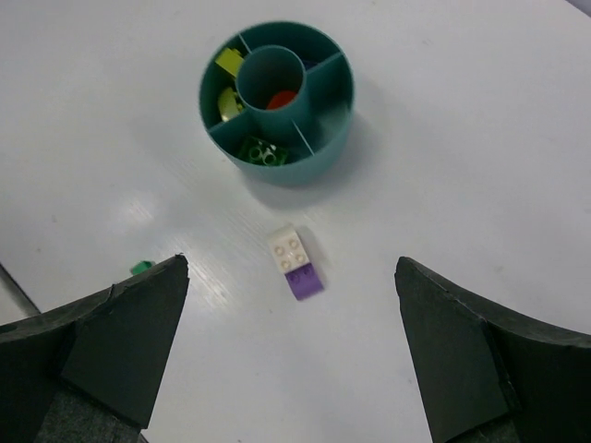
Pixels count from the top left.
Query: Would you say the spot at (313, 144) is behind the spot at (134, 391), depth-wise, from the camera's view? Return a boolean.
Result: true
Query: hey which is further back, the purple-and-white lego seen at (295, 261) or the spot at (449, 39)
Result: I'd go with the spot at (449, 39).
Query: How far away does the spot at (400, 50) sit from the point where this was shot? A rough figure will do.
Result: The depth is 432 millimetres.
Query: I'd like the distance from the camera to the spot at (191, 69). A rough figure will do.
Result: Its depth is about 455 millimetres.
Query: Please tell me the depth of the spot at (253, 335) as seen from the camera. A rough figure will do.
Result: Estimated at 399 millimetres.
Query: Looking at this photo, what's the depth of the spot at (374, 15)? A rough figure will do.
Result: Estimated at 443 millimetres.
